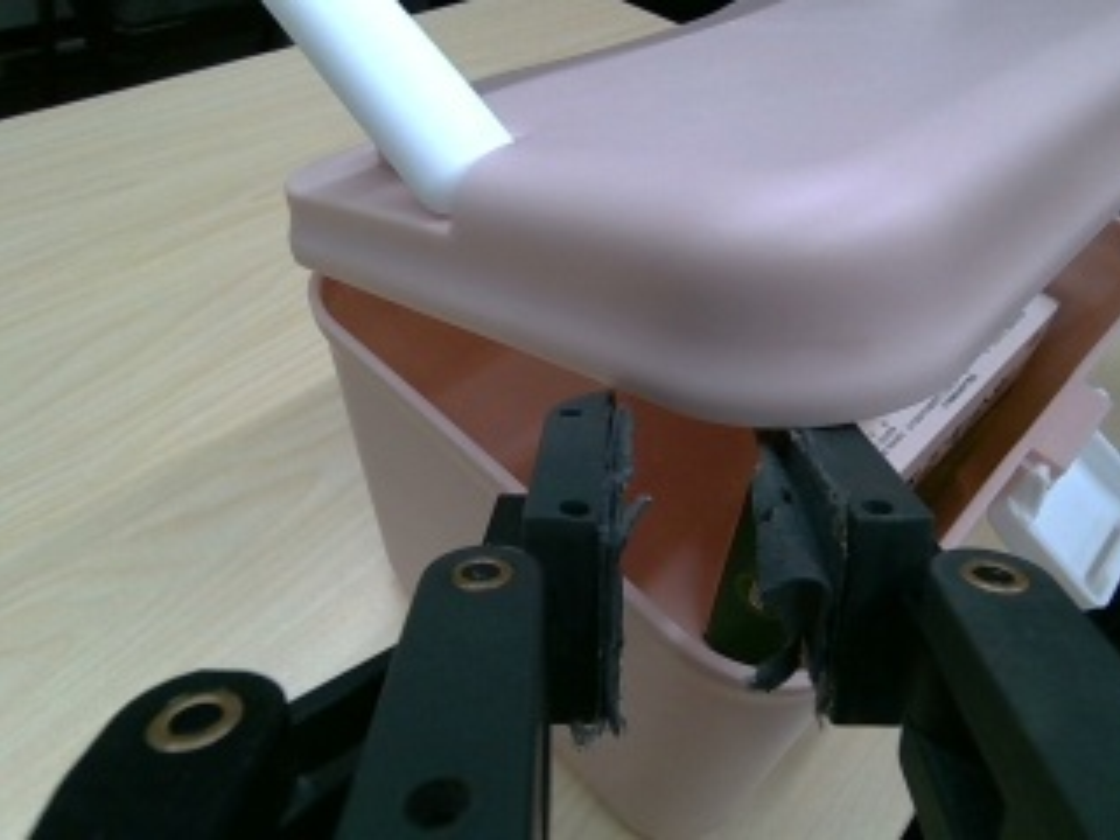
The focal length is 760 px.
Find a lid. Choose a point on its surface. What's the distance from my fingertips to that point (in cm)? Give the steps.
Where the fingertips would meet: at (691, 470), depth ≈ 11.4 cm
Lid: at (789, 194), depth ≈ 9.1 cm
Ahead = object depth − fingertip depth = 9.1 − 11.4 = -2.3 cm
Right of the fingertips ≈ 1.0 cm
Down from the fingertips ≈ -3.5 cm
Total distance = √(ahead² + right² + down²) = √((-2.3)² + 1.0² + (-3.5)²) = 4.3 cm
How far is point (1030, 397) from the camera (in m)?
0.265
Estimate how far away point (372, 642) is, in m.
0.256
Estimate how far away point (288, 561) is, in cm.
27.3
